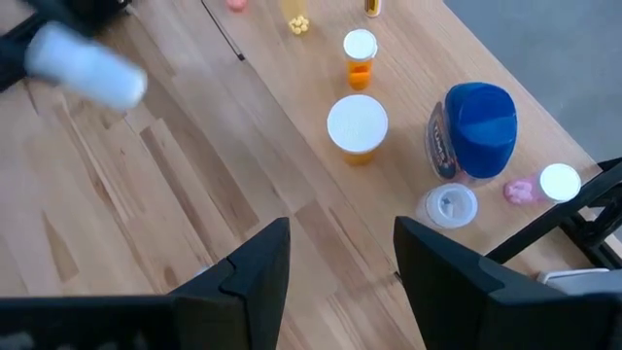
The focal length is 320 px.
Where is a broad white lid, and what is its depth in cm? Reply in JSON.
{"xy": [360, 42], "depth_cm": 25.0}
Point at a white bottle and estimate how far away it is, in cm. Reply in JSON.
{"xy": [448, 204], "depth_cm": 23.0}
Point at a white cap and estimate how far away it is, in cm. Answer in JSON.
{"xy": [357, 122], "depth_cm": 23.6}
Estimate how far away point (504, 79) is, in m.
0.30
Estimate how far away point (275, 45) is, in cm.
32.8
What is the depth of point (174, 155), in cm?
48.0
